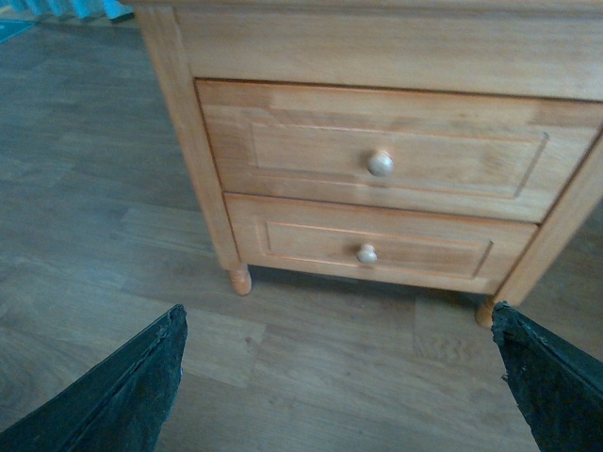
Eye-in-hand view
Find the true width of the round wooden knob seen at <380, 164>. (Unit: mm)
About 25 millimeters.
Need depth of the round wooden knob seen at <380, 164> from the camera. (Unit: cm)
It's 37.4 centimeters away.
